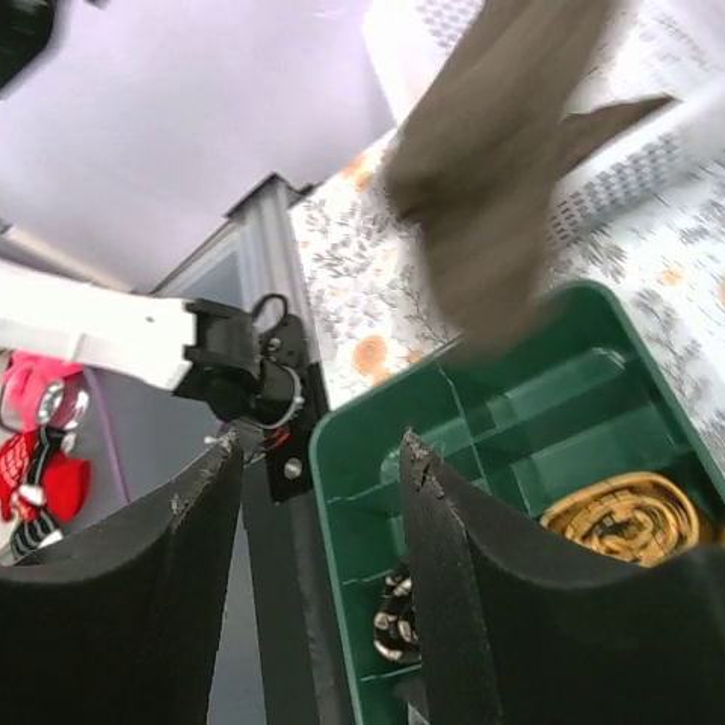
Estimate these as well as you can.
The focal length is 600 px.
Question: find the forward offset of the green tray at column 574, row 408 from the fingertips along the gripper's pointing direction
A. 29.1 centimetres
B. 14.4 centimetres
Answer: B.

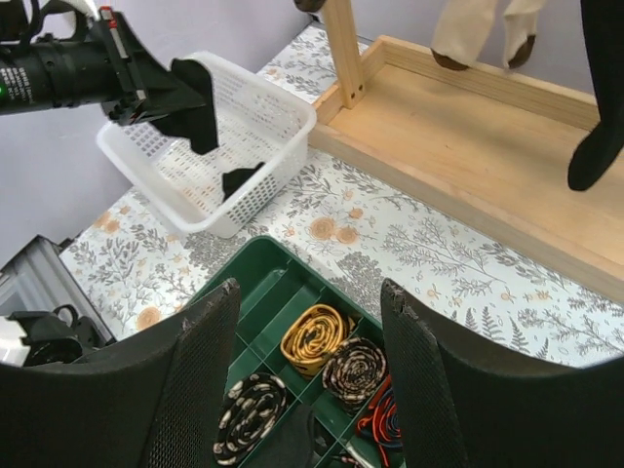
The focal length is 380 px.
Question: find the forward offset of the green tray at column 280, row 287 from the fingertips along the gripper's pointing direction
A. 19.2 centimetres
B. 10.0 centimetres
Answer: A.

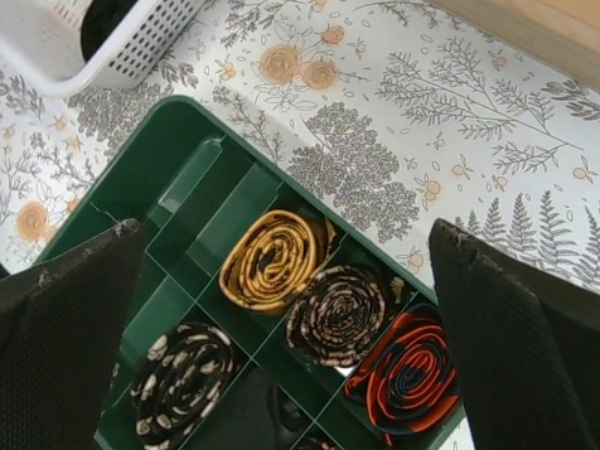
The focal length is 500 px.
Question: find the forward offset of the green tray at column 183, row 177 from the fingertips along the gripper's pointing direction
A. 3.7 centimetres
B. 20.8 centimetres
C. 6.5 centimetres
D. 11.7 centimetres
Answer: B.

